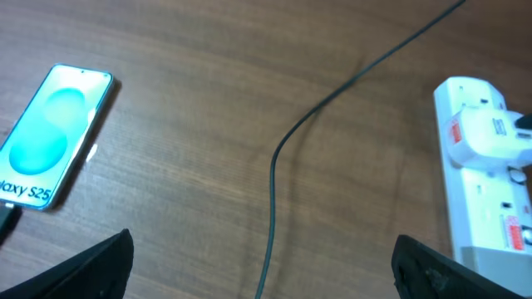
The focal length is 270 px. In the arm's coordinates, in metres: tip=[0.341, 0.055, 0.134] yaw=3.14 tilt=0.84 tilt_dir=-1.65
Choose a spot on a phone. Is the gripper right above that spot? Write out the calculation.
Phone: at (45, 144)
Where the gripper would land: (249, 258)
Offset right in the picture ≈ -0.190 m
Offset up in the picture ≈ 0.096 m
Picture right, in the arm's axes = (cos(yaw), sin(yaw)) = (cos(3.14), sin(3.14)) = (-1.000, 0.002)
Picture up, in the arm's axes = (-sin(yaw), cos(yaw)) = (-0.002, -1.000)
Move = offset right * picture right + offset up * picture up = -0.190 * (-1.000, 0.002) + 0.096 * (-0.002, -1.000) = (0.190, -0.096) m
New position = tip + move = (0.341, 0.055) + (0.190, -0.096) = (0.531, -0.041) m
Distance to move = sqrt(0.190^2 + (-0.096)^2) = 0.213 m
Lined up (within 0.02 m)? 0.213 >= 0.02, so no
